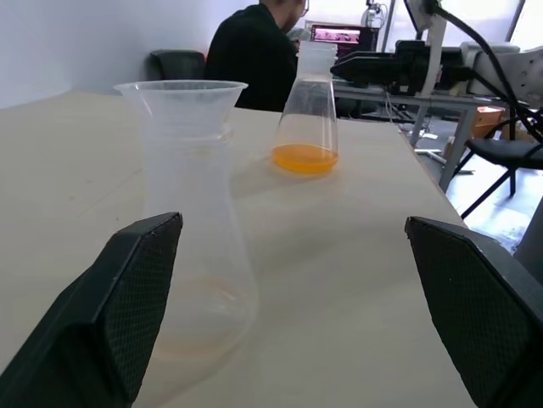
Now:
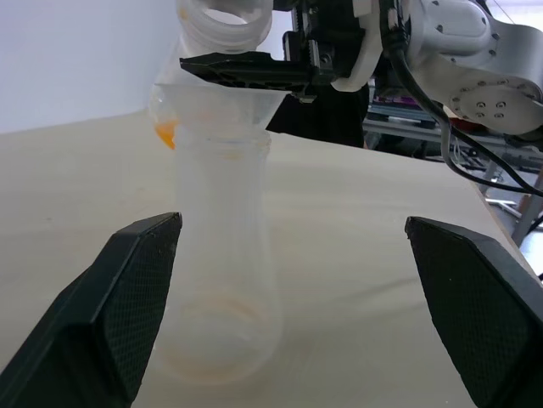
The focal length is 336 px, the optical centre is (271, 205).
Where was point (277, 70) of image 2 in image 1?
moved
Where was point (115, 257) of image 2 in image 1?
on the gripper
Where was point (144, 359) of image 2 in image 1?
on the gripper
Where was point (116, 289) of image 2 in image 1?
on the gripper
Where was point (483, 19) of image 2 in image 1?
out of view
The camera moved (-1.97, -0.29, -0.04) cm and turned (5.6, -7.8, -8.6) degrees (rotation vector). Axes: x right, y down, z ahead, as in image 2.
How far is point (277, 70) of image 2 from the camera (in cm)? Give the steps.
In image 1: it moved, so can't triangulate
Depth by eye ≈ 17.3 cm
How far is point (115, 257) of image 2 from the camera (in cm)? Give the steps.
In image 1: it moves with the camera, so can't triangulate
Depth by eye ≈ 6.7 cm
